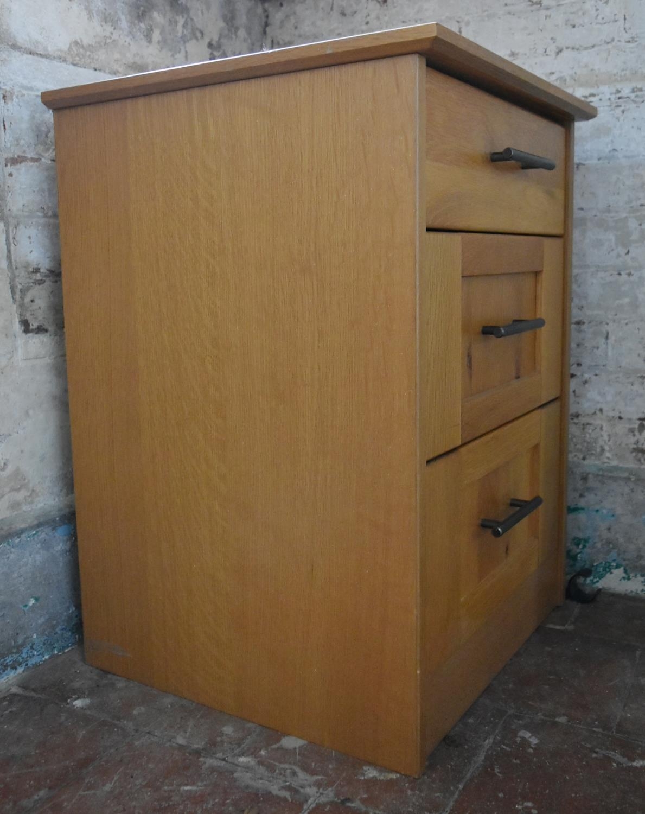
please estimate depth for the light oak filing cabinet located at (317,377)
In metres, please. Roughly 1.36 m from the viewpoint.
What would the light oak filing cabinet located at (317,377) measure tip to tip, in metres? Around 0.76 m, longest side.
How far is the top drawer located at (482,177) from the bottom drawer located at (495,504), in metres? Best guess: 0.38 m.
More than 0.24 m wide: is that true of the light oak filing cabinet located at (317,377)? yes
